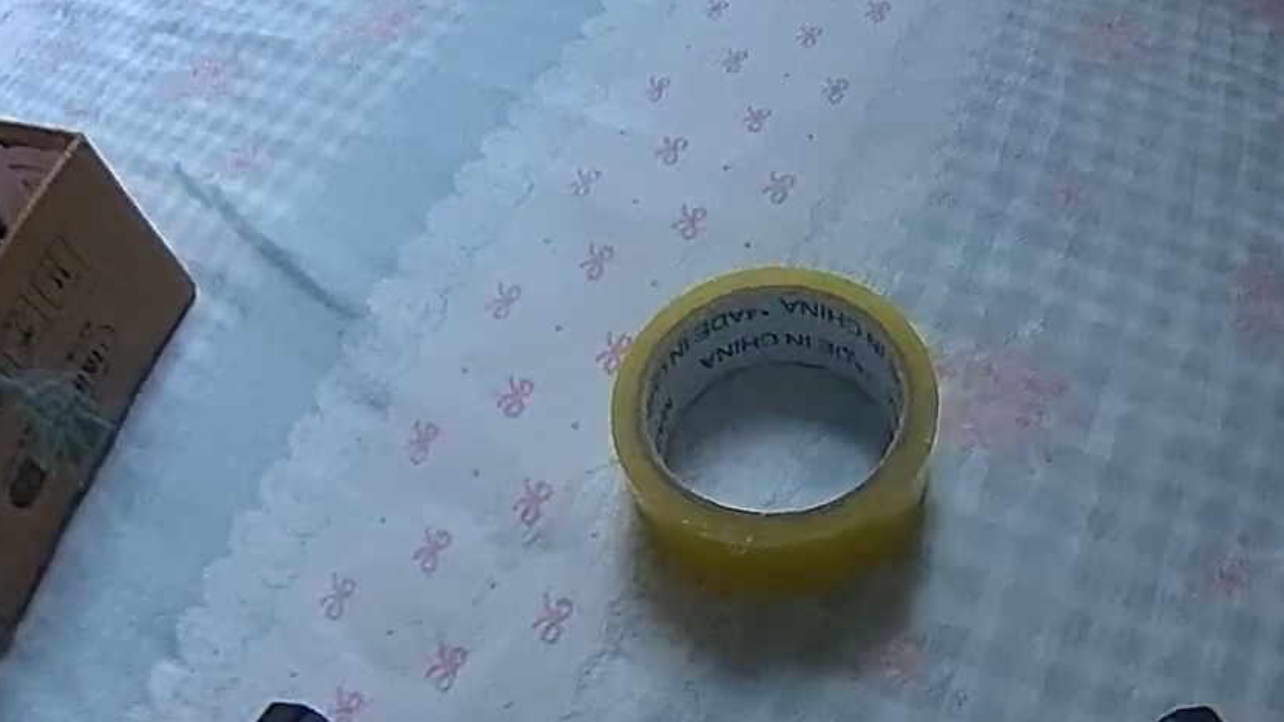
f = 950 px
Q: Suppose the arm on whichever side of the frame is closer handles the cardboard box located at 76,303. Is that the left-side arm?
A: yes
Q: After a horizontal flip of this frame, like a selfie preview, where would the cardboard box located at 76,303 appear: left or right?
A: right
